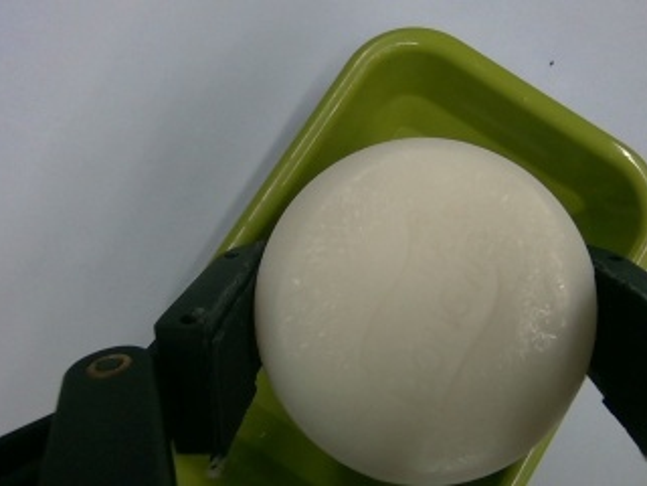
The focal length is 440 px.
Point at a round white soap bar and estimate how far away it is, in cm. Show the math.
Position in the image: (427, 286)
Edge pixels: (255, 310), (595, 310)
Apparent span = 595 - 255 = 340 px
Physical span: about 6.2 cm
Distance from the camera = focal length * physical span / apparent span = 440 * 6.2 / 340 = 8.0 cm
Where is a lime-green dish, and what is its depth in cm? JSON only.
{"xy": [417, 86], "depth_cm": 13.0}
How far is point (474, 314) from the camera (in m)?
0.075
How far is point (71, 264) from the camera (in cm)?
14.2
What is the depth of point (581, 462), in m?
0.142
